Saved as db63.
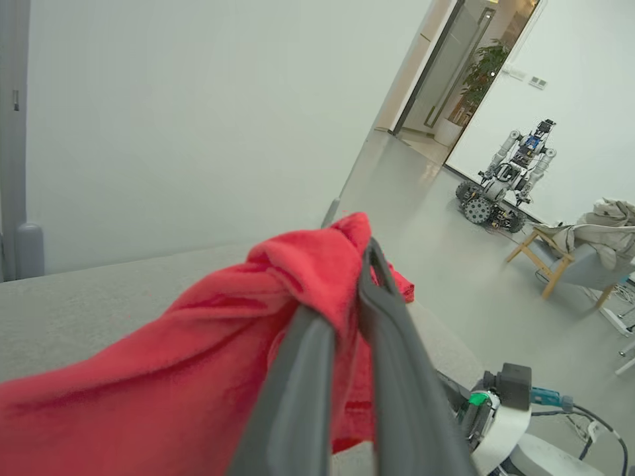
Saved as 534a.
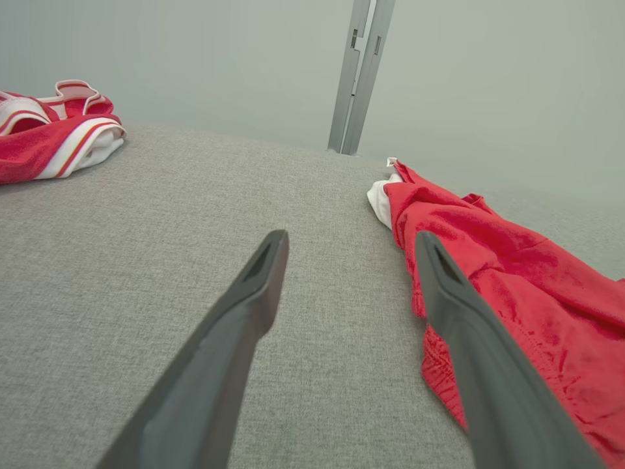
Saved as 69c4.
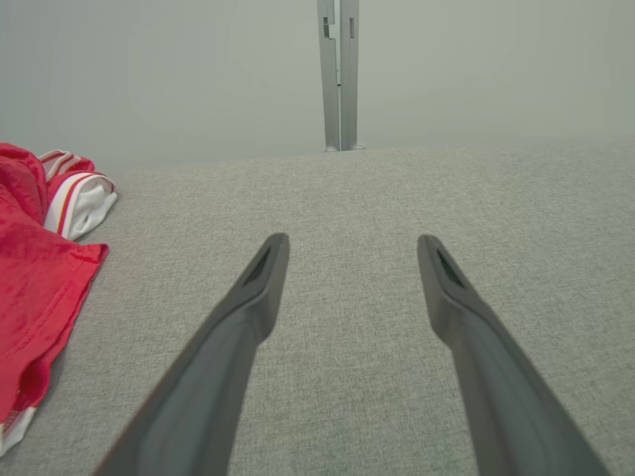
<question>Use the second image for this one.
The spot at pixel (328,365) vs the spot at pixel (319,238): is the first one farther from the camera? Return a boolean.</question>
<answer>false</answer>
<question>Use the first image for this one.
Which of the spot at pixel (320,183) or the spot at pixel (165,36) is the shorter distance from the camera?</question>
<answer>the spot at pixel (165,36)</answer>
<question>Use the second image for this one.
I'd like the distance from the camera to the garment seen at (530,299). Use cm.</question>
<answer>19.4cm</answer>
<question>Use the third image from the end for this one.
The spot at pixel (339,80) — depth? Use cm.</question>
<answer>93.3cm</answer>
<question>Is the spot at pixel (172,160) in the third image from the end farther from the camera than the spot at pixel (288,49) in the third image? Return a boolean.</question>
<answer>true</answer>
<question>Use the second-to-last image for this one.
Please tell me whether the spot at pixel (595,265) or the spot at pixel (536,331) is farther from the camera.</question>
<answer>the spot at pixel (595,265)</answer>
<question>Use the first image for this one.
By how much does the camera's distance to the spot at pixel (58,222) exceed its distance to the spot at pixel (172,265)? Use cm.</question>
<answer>18.0cm</answer>
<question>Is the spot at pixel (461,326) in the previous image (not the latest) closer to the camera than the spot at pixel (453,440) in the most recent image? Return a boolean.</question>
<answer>true</answer>
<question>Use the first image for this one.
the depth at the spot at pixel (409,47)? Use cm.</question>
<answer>101.3cm</answer>
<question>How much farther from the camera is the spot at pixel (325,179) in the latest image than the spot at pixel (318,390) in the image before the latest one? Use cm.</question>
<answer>17.3cm</answer>
